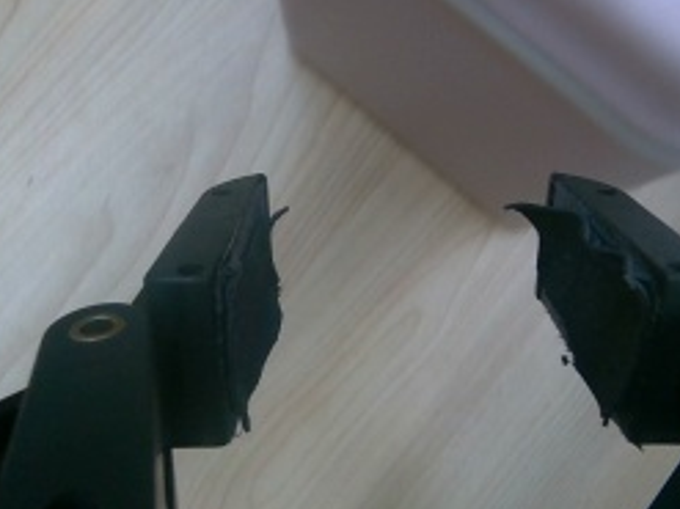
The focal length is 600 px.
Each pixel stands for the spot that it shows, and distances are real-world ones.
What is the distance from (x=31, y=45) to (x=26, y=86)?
1.9 cm

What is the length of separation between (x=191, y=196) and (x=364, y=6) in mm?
121

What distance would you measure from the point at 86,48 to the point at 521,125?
19.6cm

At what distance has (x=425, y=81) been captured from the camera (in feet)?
0.611

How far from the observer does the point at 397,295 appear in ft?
0.836

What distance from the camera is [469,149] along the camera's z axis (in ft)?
0.687

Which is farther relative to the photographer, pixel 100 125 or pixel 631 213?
pixel 100 125

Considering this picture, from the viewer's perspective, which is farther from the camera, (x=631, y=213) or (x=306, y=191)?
(x=306, y=191)

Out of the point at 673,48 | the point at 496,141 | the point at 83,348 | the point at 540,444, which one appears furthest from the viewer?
the point at 540,444

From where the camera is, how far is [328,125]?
26.1 cm

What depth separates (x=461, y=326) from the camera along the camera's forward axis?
254 mm

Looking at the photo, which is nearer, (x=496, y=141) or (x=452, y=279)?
(x=496, y=141)

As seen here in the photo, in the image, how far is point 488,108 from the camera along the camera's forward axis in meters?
0.171

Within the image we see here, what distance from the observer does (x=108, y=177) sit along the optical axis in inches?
10.13

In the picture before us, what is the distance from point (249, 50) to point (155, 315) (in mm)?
208

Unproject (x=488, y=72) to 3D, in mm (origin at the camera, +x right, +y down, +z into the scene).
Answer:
(39, -47, 152)

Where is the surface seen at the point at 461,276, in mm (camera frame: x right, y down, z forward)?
(52, 9, 256)

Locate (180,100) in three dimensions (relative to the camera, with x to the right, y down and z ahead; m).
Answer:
(-0.069, -0.067, 0.261)

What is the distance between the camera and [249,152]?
0.259 m

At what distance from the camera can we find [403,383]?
9.90 inches

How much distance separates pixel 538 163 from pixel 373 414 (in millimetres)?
128

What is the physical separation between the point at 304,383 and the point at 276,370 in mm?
13

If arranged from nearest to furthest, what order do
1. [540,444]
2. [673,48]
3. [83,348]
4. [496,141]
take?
1. [83,348]
2. [673,48]
3. [496,141]
4. [540,444]
